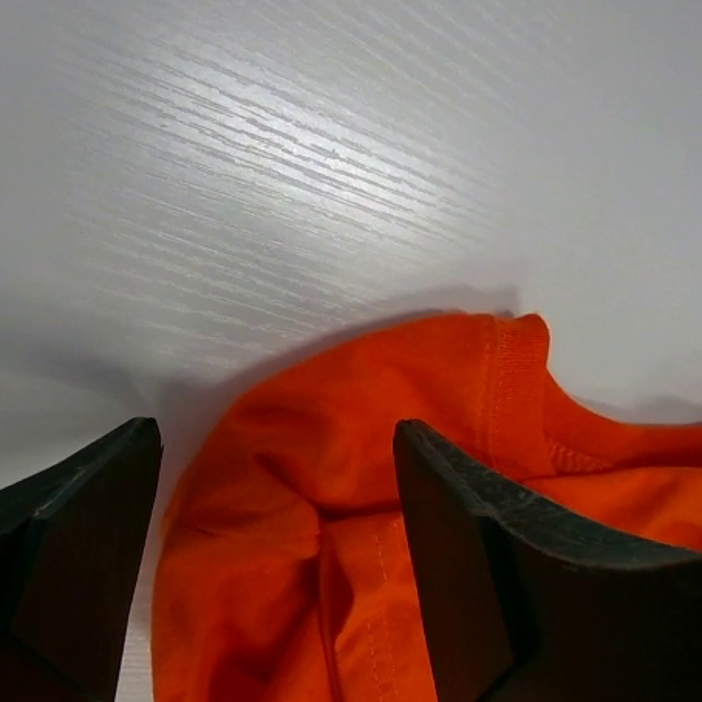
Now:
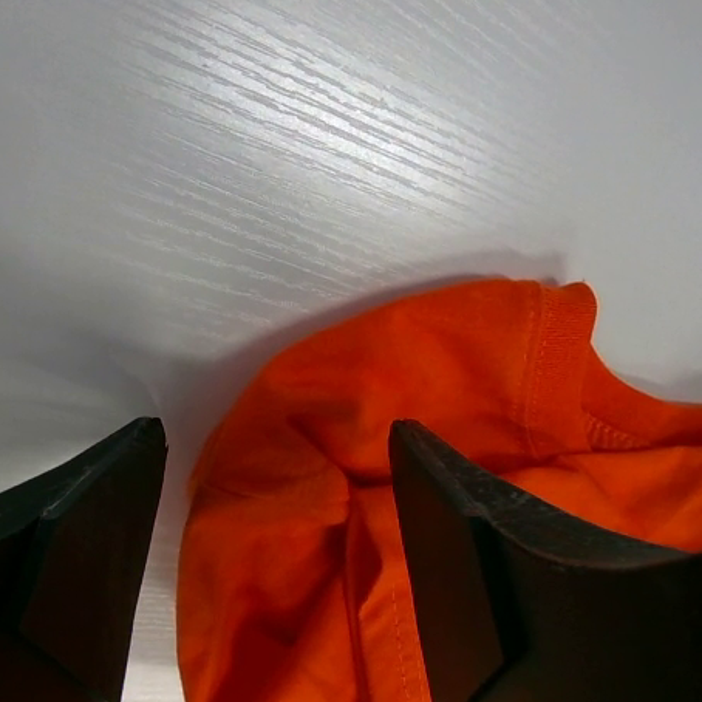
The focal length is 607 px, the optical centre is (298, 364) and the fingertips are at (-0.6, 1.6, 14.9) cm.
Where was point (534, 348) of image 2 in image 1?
[492, 378]
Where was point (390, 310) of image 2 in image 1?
[352, 346]
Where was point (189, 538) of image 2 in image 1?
[162, 578]
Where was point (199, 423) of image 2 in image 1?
[172, 461]
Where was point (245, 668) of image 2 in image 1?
out of view
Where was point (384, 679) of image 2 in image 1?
out of view
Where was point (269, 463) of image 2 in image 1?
[240, 499]
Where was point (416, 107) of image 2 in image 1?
[366, 156]
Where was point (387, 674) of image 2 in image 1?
out of view
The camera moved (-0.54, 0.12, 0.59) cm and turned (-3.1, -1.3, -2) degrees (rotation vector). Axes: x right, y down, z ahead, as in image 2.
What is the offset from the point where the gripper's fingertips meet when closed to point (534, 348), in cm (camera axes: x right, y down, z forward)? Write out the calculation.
In image 1: (492, 378)
Lens distortion: small
Without the rotation = (492, 378) rotated by (3.1, 1.3, 2) degrees = (507, 352)
Parallax in x = 507 - 534 = -27 px
Pixels from centre = 507 - 298 = 209 px
Depth = (focal length · move right - pixels from centre · move ahead) / parallax = (607 · (-0.54) - 209 · 0.59) / (-27) = (-327.78 - 123.31) / (-27) = -451.09 / (-27) = 16.7 cm
Right of the camera = (x - centre x) · depth / focal length = (534 - 298) · 16.7 / 607 = 6.5 cm
Down from the camera = (y - centre y) · depth / focal length = (348 - 364) · 16.7 / 607 = -0.4 cm
From the fingertips = (right, down, depth) - fingertips = (6.5, -0.4, 16.7) - (-0.6, 1.6, 14.9) = (7.1, -2.0, 1.8) cm
Between the fingers? no
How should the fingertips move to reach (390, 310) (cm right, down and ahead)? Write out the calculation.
In image 1: (352, 346)
Lens distortion: small
Without the rotation = (352, 346) rotated by (3.1, 1.3, 2) degrees = (367, 315)
Parallax in x = 367 - 390 = -23 px
Pixels from centre = 367 - 298 = 69 px
Depth = (focal length · move right - pixels from centre · move ahead) / parallax = (607 · (-0.54) - 69 · 0.59) / (-23) = (-327.78 - 40.71) / (-23) = -368.49 / (-23) = 16.0 cm
Right of the camera = (x - centre x) · depth / focal length = (390 - 298) · 16.0 / 607 = 2.4 cm
Down from the camera = (y - centre y) · depth / focal length = (310 - 364) · 16.0 / 607 = -1.4 cm
From the fingertips = (right, down, depth) - fingertips = (2.4, -1.4, 16.0) - (-0.6, 1.6, 14.9) = (3.0, -3.0, 1.1) cm
Between the fingers? no
